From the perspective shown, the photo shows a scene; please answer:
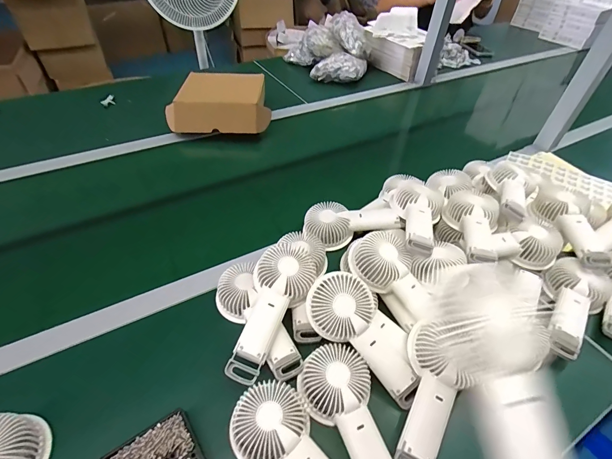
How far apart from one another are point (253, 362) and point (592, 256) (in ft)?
1.74

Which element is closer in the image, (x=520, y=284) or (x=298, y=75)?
(x=520, y=284)

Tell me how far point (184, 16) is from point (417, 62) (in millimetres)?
851

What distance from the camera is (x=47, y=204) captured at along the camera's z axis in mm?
734

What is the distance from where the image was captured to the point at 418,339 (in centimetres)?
41.0

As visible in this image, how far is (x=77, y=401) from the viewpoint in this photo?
0.41m

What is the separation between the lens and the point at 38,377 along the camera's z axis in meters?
0.41

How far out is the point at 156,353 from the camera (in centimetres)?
46.4

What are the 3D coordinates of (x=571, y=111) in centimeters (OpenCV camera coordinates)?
(59.1, -26.3, 73.8)

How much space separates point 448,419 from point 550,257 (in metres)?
0.33

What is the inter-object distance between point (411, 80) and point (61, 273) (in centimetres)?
108.0

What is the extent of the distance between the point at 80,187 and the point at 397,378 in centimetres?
77.1

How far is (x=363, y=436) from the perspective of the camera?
357mm

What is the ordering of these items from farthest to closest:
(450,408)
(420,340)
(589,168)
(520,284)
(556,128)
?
(589,168) → (556,128) → (520,284) → (420,340) → (450,408)

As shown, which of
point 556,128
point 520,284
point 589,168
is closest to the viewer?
point 520,284

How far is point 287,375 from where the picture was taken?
41.0cm

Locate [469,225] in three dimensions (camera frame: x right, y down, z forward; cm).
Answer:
(25.6, -0.6, 52.0)

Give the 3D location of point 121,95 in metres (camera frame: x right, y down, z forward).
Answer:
(-0.545, -0.398, 0.981)

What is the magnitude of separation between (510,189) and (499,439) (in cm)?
46.6

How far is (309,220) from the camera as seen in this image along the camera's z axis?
58.3 cm

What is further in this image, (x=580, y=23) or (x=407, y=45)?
(x=580, y=23)

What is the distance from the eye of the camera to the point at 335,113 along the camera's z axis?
102.8 centimetres

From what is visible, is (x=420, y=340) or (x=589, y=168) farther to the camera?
(x=589, y=168)
